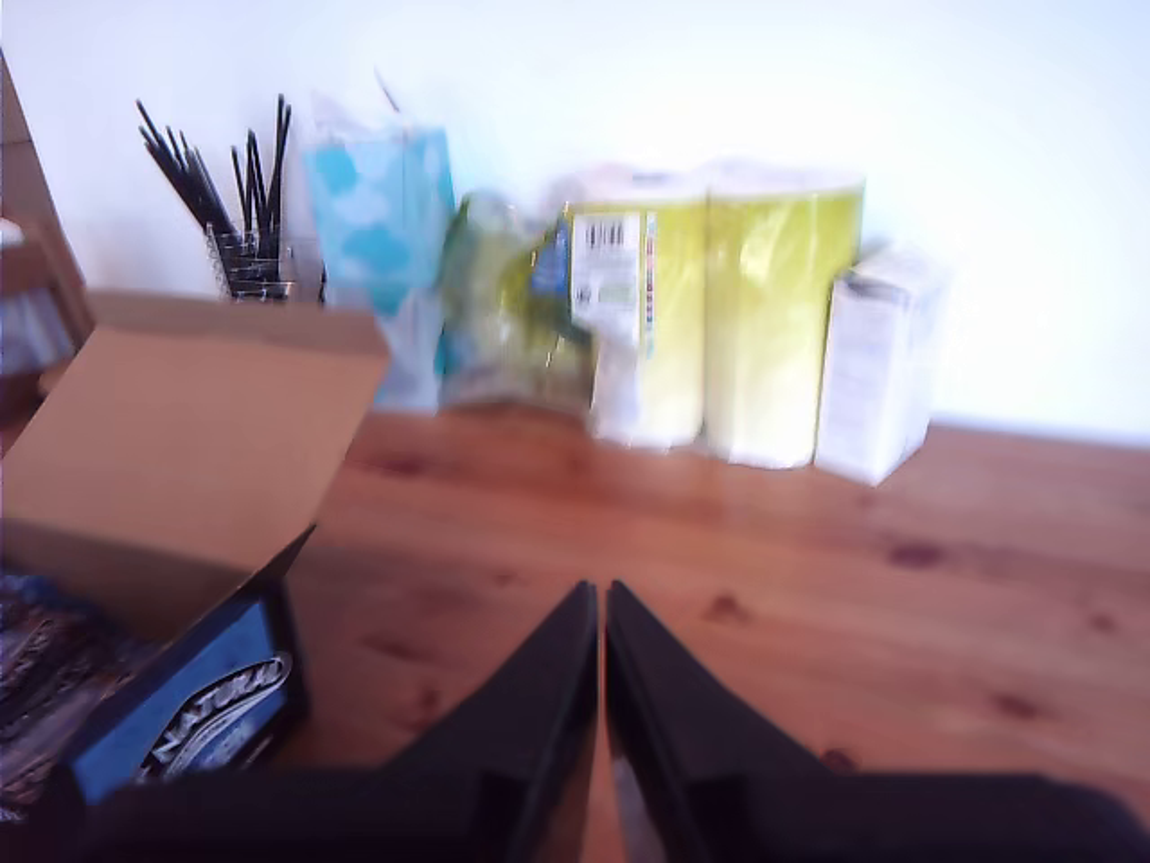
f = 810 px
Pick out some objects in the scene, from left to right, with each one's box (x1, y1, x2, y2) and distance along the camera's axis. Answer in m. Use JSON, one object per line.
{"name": "open cardboard box", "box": [0, 293, 386, 811], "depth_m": 0.458}
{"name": "green plastic bag", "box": [438, 192, 591, 415], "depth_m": 0.764}
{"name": "white box", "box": [816, 246, 949, 485], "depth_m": 0.577}

